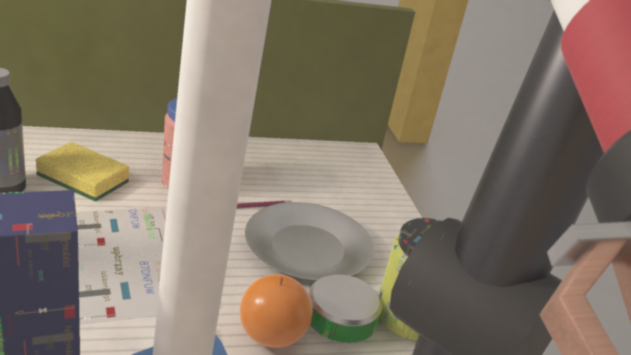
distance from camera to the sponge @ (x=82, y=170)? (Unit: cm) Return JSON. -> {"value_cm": 89}
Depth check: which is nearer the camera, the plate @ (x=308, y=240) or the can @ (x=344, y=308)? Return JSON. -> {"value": "can"}
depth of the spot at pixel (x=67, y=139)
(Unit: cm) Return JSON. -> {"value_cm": 101}
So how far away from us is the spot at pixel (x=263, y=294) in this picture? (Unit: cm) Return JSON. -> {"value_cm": 67}
